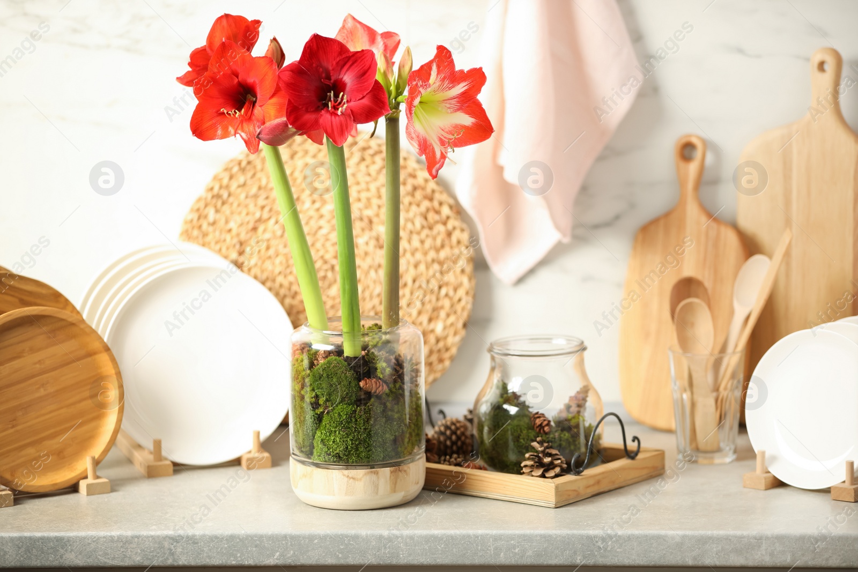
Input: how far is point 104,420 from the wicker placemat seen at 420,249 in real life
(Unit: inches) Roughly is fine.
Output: Around 18 inches.
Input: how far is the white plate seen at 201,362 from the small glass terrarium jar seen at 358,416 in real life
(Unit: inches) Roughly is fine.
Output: Around 12 inches.
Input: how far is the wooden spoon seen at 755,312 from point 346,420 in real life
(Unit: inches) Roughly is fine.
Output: Around 21 inches.
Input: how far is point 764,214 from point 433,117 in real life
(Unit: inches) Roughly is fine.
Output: Around 21 inches.
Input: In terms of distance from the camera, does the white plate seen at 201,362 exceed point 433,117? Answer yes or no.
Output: Yes.
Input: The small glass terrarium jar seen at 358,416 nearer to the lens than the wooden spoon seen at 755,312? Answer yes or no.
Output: Yes.
